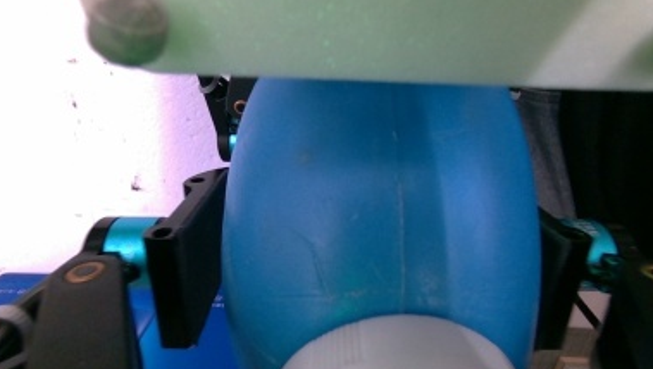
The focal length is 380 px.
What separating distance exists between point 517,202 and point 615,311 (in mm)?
30

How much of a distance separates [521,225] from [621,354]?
0.031 m

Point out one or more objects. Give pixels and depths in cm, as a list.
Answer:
- white cap (398, 359): 4.9 cm

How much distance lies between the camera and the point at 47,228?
1.015 feet

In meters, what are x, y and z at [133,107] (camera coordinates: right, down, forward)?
(-0.147, -0.058, 0.279)

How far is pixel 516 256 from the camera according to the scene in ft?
0.203

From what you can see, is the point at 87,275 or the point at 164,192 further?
the point at 164,192

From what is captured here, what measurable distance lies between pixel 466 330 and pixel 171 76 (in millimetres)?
275

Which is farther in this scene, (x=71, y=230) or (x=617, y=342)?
(x=71, y=230)

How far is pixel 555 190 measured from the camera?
37.7cm

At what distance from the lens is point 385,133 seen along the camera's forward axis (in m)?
0.061

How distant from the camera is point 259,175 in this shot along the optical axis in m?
0.063

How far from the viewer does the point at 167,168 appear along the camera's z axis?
29.7cm

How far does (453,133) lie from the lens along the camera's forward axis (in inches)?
2.45

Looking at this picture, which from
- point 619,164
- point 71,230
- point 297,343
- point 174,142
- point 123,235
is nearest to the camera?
point 297,343

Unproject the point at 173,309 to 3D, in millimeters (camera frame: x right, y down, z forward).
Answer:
(-33, 27, 79)

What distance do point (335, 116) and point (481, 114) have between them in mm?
25

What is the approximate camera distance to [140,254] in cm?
8.0
